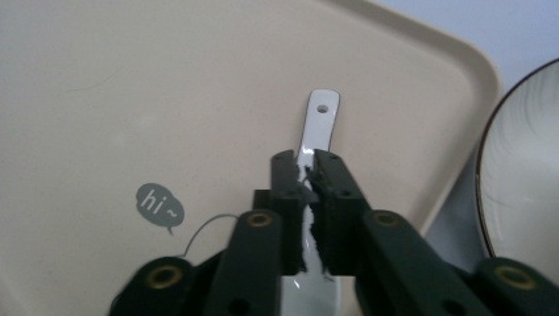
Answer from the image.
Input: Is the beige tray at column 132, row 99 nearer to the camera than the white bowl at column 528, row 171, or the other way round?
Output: I'd say the white bowl.
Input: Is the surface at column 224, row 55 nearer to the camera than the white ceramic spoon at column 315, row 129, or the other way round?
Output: I'd say the white ceramic spoon at column 315, row 129.
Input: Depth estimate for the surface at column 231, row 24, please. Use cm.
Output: It's about 20.4cm away.
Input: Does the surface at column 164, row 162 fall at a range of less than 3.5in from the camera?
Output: No
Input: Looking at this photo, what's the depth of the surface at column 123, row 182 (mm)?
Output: The surface at column 123, row 182 sits about 160mm away.
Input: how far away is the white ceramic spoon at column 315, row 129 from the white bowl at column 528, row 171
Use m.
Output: Straight line: 0.106m.
